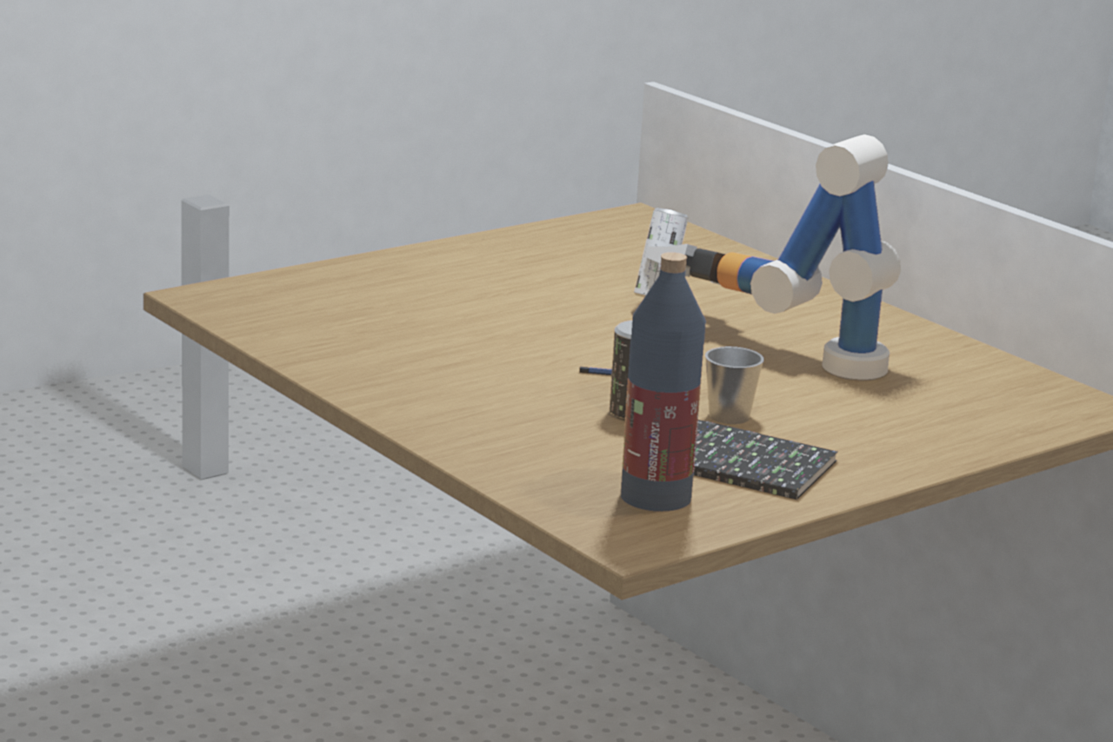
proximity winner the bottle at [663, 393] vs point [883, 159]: The bottle at [663, 393]
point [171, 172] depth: 520 cm
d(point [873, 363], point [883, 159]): 28 cm
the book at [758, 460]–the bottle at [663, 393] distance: 24 cm
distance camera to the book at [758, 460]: 300 cm
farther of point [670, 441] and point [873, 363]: Point [873, 363]
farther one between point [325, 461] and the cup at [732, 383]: Point [325, 461]
